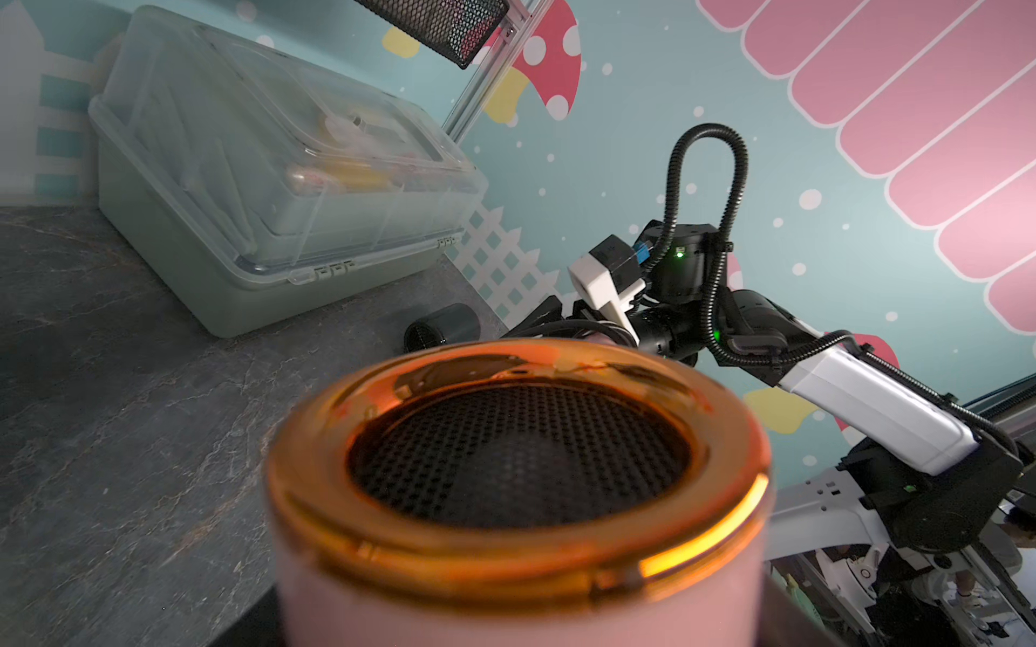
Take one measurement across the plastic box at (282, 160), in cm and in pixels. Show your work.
Actual size ≈ 30.7 cm
Endpoints: (211, 331), (321, 67)
Size in the image = sqrt((321 - 211)^2 + (331 - 67)^2) = 286 px
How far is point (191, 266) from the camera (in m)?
0.340
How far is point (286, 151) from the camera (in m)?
0.300
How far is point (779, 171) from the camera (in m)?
0.611
